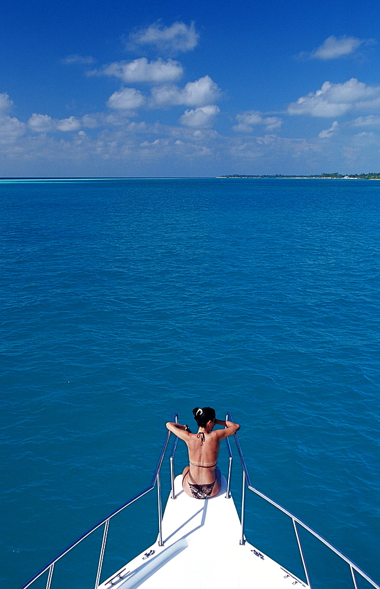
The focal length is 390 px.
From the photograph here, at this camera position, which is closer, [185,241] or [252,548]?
[252,548]

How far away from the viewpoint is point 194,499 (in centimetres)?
711

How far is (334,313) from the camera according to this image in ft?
69.9

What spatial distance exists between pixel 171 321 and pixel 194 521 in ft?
44.7

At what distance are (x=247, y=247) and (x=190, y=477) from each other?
109 feet

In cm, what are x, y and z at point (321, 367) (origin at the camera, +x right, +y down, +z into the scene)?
(519, 290, 1560)

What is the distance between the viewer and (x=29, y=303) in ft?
73.5

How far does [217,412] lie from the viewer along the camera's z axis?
41.1 feet

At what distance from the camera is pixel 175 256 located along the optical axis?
3531 cm

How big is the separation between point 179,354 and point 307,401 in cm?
544

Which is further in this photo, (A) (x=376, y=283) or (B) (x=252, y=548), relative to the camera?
(A) (x=376, y=283)

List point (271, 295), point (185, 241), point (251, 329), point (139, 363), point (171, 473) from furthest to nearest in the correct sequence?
point (185, 241) > point (271, 295) > point (251, 329) > point (139, 363) > point (171, 473)

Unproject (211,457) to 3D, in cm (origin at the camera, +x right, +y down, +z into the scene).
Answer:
(37, 286, 693)

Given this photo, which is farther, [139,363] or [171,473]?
[139,363]

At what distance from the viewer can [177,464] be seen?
10.8 metres

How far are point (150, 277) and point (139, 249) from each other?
1076 centimetres

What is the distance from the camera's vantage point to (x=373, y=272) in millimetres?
29844

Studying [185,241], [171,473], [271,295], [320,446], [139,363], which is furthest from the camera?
[185,241]

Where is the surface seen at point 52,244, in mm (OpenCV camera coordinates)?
(-13824, -5051, 39594)

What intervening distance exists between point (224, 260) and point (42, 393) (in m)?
22.3

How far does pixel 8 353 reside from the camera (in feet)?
54.4

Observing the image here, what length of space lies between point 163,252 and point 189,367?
2302 centimetres

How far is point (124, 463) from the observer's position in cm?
1073
